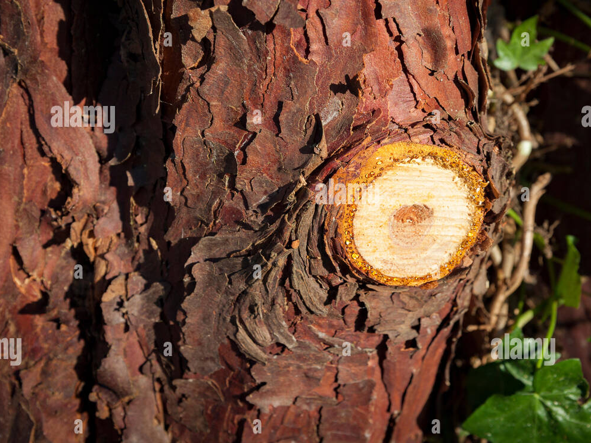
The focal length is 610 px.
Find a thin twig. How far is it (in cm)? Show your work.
Pixel: (525, 252)
Endpoints: (492, 328), (545, 174)
Size in pixels = √((545 − 492)² + (328 − 174)²) = 163 px
Real size ≈ 6.8 cm
Depth = focal length × real size ÷ size in pixels = 610 × 6.8 ÷ 163 = 25.4 cm
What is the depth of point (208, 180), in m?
0.18
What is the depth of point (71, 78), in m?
0.20
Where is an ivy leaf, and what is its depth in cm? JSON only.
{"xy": [548, 414], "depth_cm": 22.6}
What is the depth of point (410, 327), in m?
0.20
